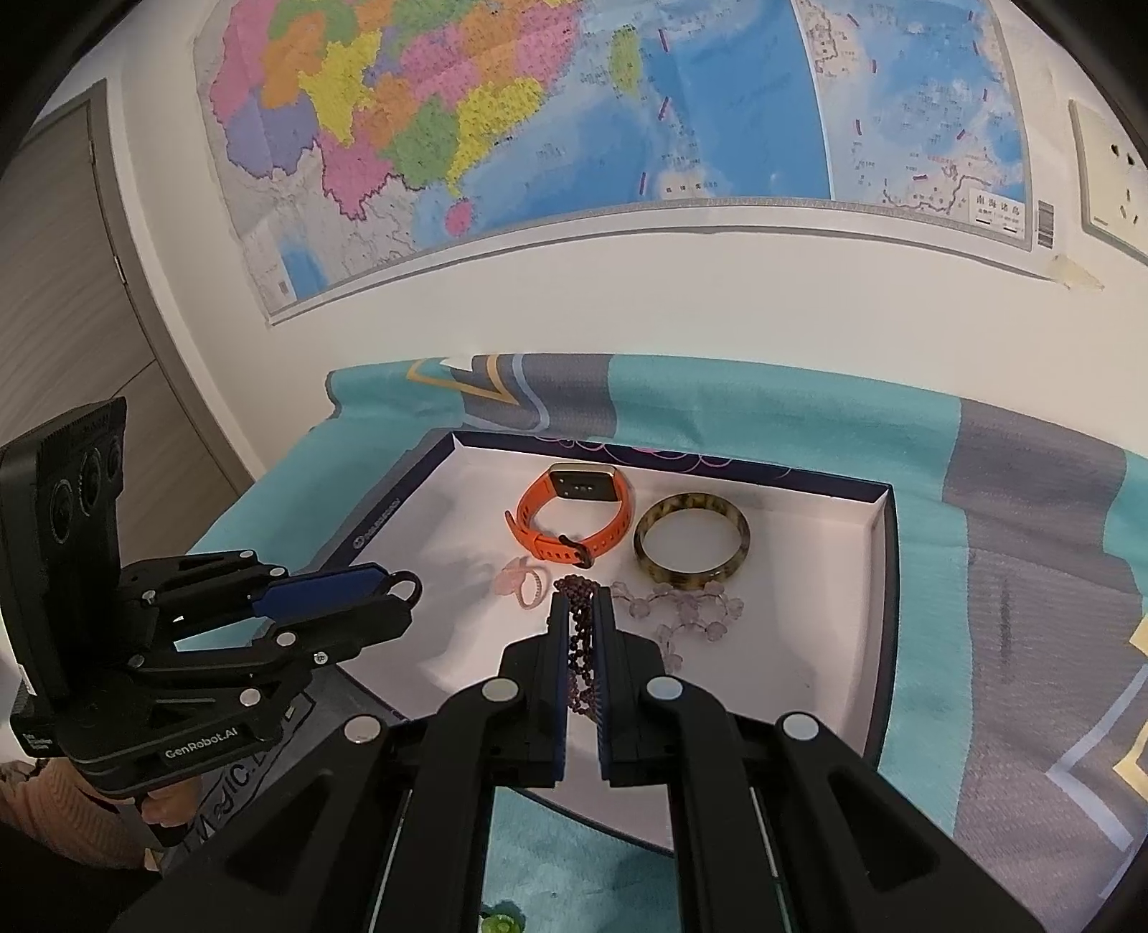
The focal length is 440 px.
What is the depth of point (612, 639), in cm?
9.6
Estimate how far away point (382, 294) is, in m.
0.40
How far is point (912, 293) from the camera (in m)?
0.18
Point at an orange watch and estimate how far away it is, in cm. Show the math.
Position in the image: (567, 481)
Edge pixels: (531, 553), (620, 472)
Span in the image = sqrt((620 - 531)**2 + (553 - 472)**2) = 120 px
Real span ~ 6.8 cm
Depth = focal length * real span / span in the image = 440 * 6.8 / 120 = 24.9 cm
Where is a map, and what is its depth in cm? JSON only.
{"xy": [324, 169], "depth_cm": 30.9}
